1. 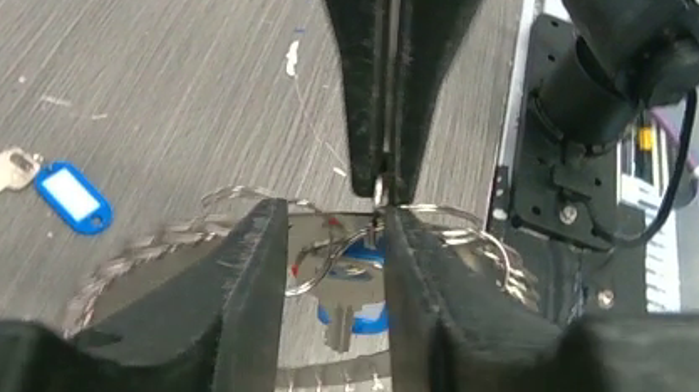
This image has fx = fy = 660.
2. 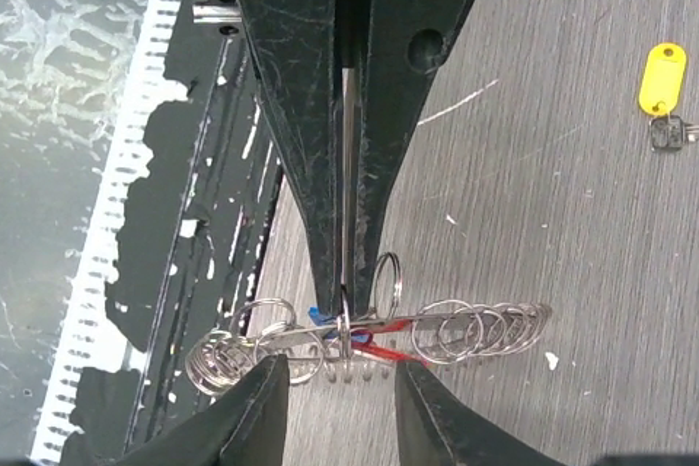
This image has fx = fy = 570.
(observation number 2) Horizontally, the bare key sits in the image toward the right.
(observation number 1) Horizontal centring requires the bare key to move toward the right.
